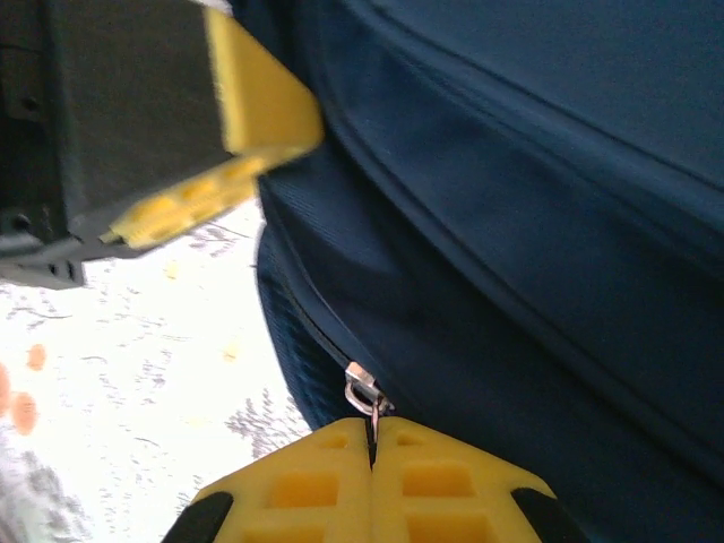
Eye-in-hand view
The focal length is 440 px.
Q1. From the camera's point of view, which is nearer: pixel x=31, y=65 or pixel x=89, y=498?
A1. Pixel x=31, y=65.

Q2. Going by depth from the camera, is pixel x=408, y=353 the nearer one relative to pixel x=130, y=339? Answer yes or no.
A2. Yes.

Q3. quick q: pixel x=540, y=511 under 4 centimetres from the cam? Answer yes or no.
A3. No.

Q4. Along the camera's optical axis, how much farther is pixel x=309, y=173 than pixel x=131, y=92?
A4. 4.1 centimetres.

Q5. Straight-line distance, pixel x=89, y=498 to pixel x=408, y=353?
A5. 24.9 centimetres.

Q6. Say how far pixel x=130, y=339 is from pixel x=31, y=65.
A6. 18.8 centimetres.

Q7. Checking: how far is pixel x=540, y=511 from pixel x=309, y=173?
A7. 10.2 centimetres.

